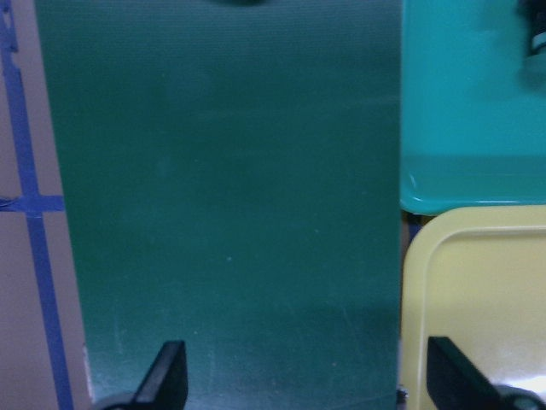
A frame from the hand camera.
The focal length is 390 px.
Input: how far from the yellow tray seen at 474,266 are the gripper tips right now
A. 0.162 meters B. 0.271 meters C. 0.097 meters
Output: A
